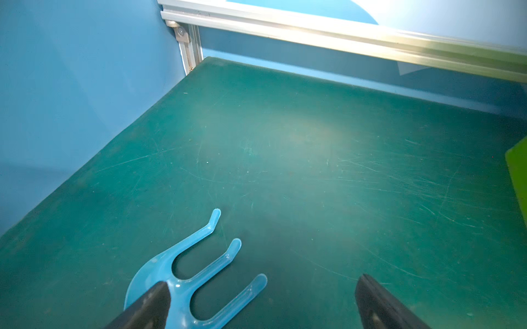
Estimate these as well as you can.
Query: Should you shift left or right to be lined up with the light-blue toy rake @ 179,287?
Result: left
Query: What depth does the camera see the light-blue toy rake @ 179,287 at? Give it in metres.
Result: roughly 0.136 m
